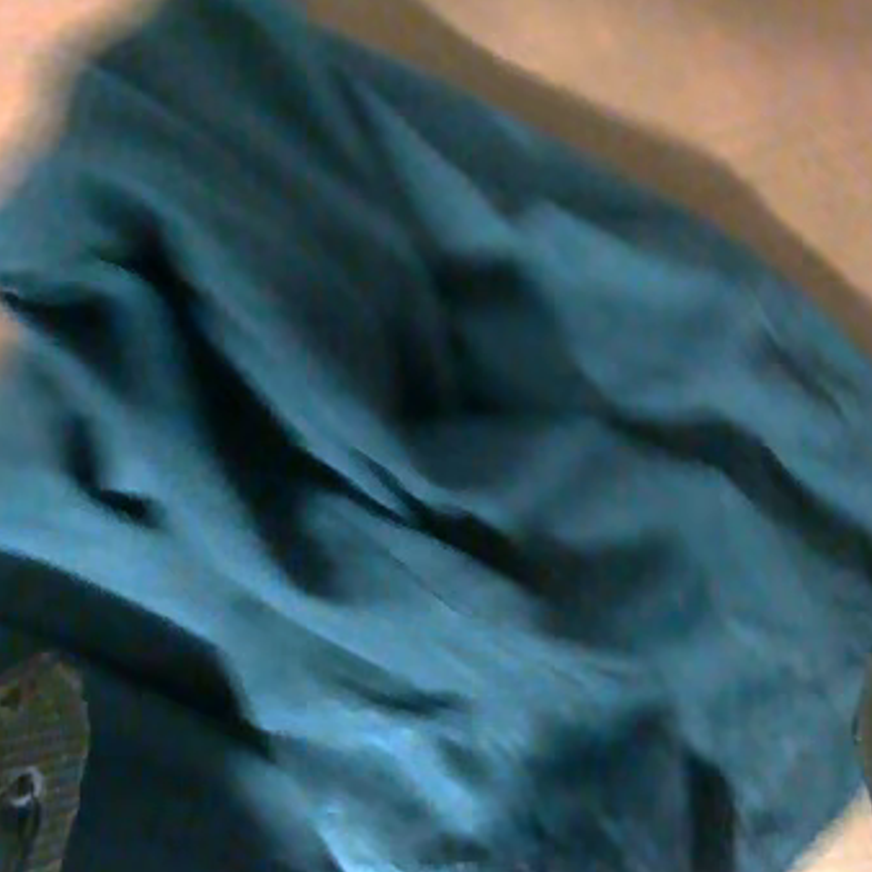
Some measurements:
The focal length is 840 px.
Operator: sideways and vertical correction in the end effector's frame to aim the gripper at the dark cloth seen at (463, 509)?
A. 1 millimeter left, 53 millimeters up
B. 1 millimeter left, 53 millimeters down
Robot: B.
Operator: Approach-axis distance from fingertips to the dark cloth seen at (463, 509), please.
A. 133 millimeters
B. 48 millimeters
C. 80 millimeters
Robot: A.
